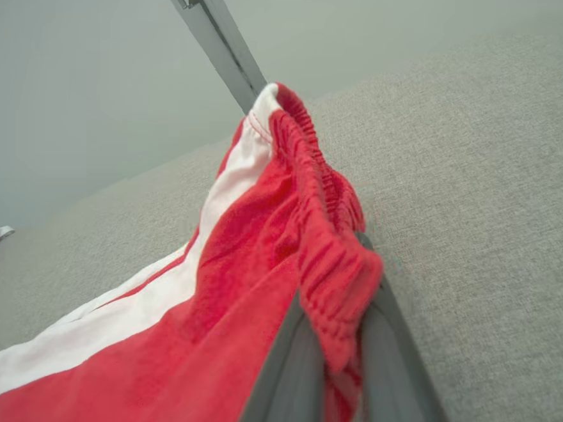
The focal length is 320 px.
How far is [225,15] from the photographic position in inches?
21.83

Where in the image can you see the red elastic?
(332, 275)

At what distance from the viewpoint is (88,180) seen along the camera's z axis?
0.79m

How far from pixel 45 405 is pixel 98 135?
62.2 centimetres

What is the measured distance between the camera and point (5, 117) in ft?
2.23

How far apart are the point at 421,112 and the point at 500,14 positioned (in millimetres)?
496

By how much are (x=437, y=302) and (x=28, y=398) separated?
24.8cm

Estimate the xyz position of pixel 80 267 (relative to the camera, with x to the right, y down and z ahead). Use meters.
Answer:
(-0.175, 0.050, 0.302)

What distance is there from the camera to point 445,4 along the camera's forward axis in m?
0.52

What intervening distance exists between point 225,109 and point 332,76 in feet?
0.73

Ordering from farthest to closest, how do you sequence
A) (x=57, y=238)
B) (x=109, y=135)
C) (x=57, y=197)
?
1. (x=57, y=197)
2. (x=109, y=135)
3. (x=57, y=238)

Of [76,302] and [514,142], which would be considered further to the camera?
[76,302]

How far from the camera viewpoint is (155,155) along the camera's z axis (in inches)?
29.16

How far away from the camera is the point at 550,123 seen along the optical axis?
0.564ft

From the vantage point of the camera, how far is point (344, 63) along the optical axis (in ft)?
1.96

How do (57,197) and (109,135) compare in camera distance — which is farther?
(57,197)

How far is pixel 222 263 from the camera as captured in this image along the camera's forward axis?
14.7 cm

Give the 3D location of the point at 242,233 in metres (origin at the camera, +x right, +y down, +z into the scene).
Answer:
(-0.016, 0.010, 0.141)
